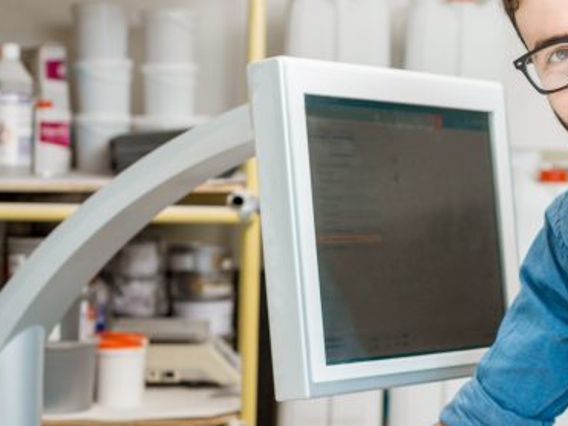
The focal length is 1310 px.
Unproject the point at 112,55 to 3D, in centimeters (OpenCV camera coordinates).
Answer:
(-35, -32, 275)

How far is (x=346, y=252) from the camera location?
4.04 ft

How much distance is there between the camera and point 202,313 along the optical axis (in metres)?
2.85

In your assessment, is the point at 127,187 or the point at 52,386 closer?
the point at 127,187

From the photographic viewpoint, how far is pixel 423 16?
2.91 metres

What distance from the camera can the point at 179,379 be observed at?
2603 millimetres

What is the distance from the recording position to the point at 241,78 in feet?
10.4

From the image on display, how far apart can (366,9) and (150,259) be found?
2.38 ft

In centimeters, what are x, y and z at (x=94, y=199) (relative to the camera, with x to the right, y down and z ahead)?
(-20, -1, 141)

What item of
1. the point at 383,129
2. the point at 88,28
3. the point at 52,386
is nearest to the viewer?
the point at 383,129

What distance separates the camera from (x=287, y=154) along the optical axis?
1165 millimetres

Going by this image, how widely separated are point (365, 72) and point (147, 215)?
344 mm

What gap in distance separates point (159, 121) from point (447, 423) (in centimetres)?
143

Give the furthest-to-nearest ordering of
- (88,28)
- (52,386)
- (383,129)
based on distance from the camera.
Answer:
(88,28) > (52,386) > (383,129)

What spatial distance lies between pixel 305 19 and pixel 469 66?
37cm

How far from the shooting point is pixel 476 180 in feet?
4.65

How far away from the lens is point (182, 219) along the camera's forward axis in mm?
2440

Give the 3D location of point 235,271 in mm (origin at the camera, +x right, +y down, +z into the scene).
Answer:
(-109, 133, 2944)

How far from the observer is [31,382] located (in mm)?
1591

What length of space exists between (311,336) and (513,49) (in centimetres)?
204

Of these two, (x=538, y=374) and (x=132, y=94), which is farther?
(x=132, y=94)

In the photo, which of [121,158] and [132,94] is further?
[132,94]

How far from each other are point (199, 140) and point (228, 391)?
1.28 metres
